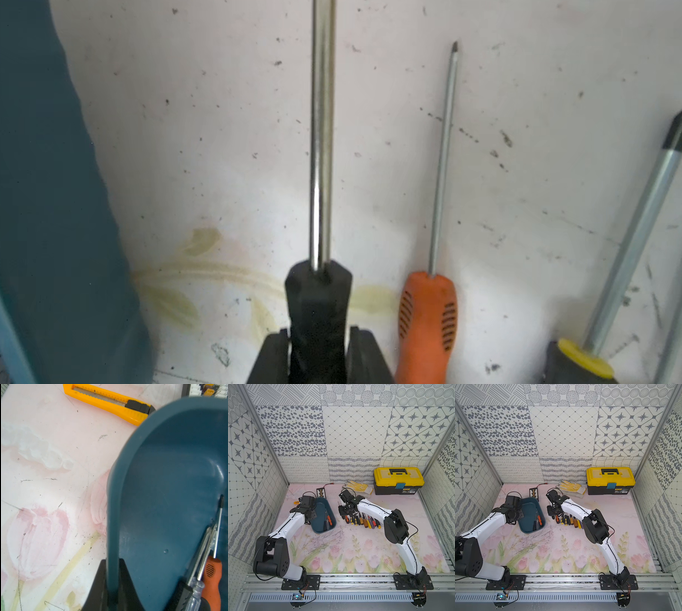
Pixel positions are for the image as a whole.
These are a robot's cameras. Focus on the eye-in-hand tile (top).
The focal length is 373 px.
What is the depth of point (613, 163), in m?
0.116
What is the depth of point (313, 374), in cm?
7.7
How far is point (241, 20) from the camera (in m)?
0.148
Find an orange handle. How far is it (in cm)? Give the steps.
Position in the image: (427, 320)
Opposite edges: (399, 363), (447, 365)
Span in the image = sqrt((447 - 399)^2 + (365 - 363)^2) = 48 px
Actual span ≈ 1.5 cm
Depth = focal length * actual span / span in the image = 373 * 1.5 / 48 = 11.7 cm
